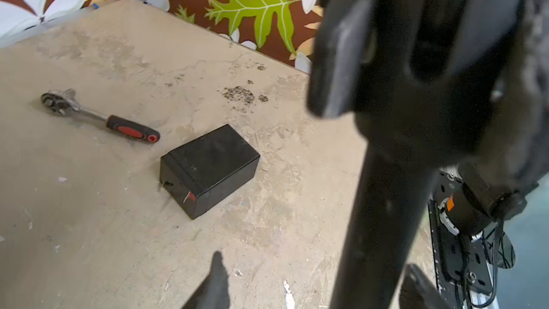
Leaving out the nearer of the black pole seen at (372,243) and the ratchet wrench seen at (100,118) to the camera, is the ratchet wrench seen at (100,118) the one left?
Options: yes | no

yes

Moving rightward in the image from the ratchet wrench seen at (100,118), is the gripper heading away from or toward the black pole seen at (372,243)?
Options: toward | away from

toward

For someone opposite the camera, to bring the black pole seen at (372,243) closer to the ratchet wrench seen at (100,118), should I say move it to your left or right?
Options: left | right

right

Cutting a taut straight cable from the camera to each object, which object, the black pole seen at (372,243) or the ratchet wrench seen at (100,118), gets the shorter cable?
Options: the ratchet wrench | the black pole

the black pole

